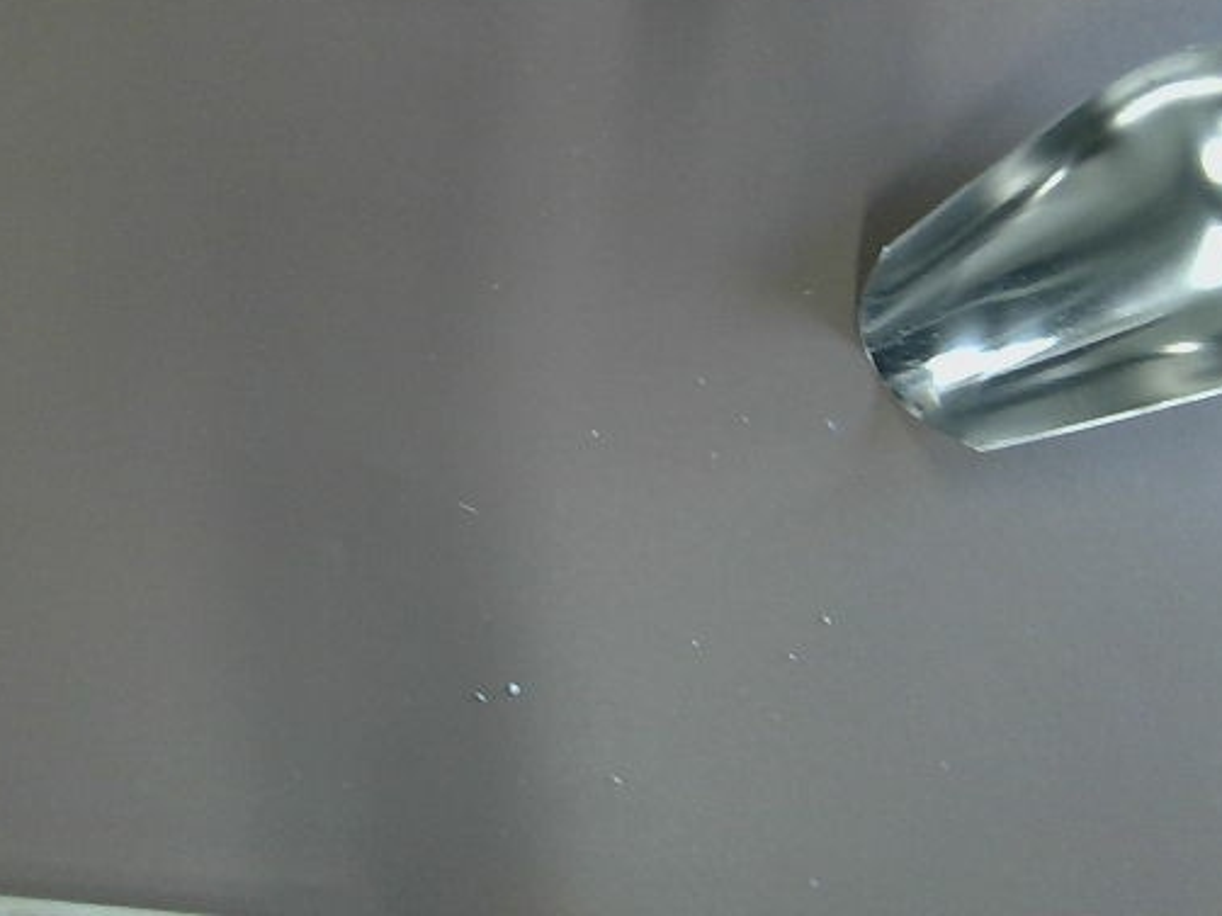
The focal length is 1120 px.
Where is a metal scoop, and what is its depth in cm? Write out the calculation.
Pixel: (1121, 249)
Opposite edges: (1055, 122), (1218, 395)
Size in pixels = √((1218 - 1055)² + (395 - 122)²) = 318 px
Physical size ≈ 9.6 cm
Depth = focal length · physical size / size in pixels = 1120 · 9.6 / 318 = 33.8 cm
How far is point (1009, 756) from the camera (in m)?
0.36
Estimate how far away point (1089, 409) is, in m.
0.34
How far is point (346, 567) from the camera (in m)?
0.36
